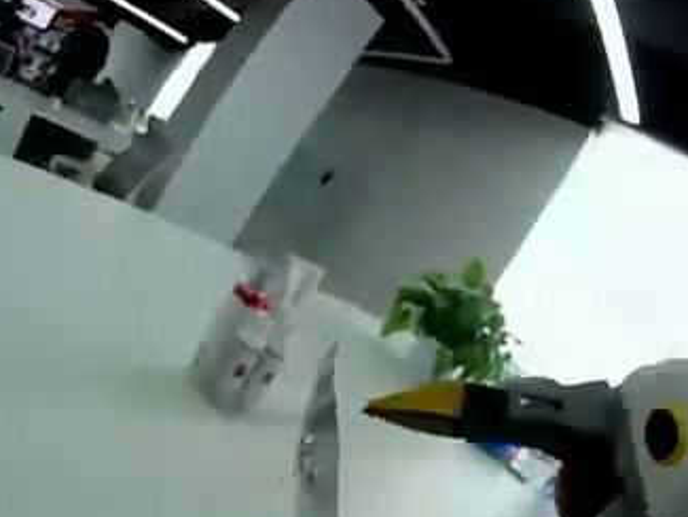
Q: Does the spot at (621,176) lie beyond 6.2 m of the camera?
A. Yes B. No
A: B. No
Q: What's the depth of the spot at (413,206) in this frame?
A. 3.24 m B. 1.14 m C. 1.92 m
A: A. 3.24 m
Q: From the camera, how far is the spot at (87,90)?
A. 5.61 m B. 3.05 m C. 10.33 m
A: B. 3.05 m
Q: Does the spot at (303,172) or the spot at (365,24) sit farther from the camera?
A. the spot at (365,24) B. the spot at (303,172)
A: B. the spot at (303,172)
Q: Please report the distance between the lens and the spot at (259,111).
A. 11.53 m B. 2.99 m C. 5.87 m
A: B. 2.99 m
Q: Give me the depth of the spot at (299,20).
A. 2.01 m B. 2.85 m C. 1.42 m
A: B. 2.85 m
